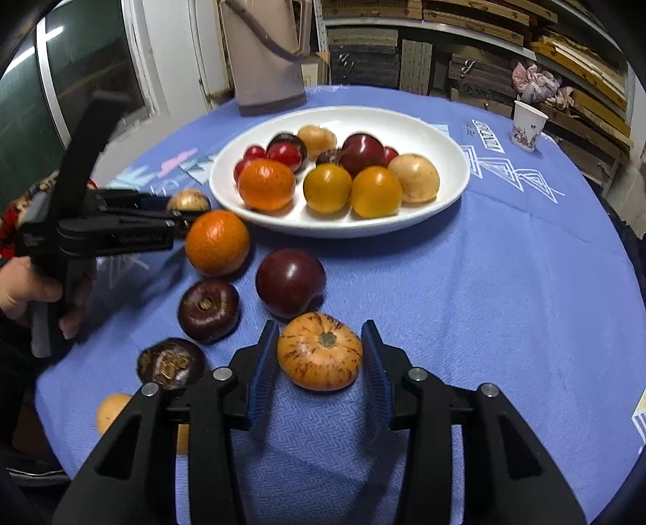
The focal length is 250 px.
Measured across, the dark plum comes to 4 centimeters.
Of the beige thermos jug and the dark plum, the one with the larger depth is the beige thermos jug.
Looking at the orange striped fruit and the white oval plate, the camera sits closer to the orange striped fruit.
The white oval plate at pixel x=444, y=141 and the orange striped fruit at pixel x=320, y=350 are 25 centimeters apart.
